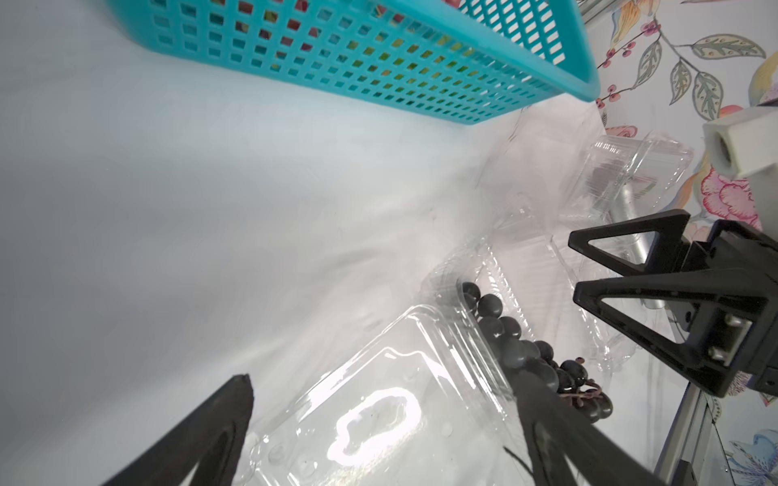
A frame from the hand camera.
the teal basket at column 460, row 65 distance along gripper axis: 139 mm.
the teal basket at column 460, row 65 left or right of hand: Right.
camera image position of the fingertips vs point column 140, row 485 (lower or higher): Higher.
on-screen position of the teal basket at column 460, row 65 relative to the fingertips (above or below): Above.
